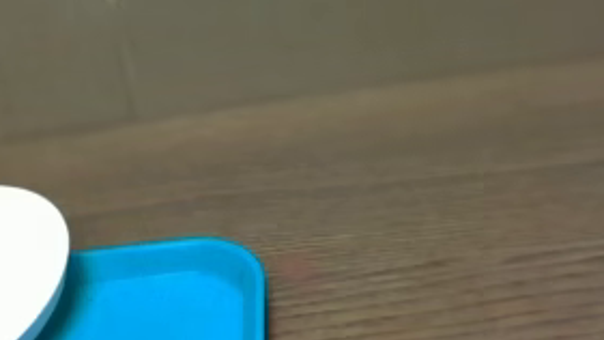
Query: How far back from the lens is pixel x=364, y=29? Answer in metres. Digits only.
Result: 0.587
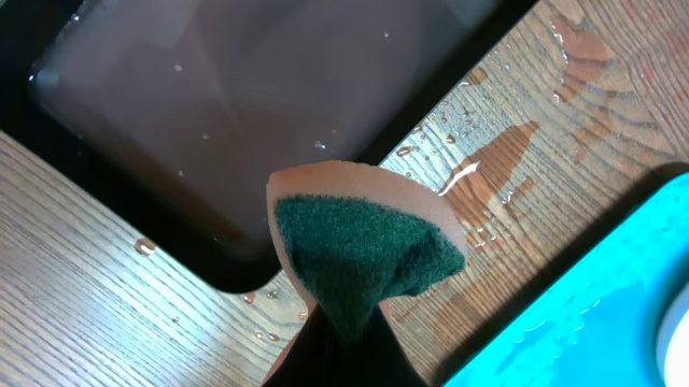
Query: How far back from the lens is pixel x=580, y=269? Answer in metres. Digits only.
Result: 0.272
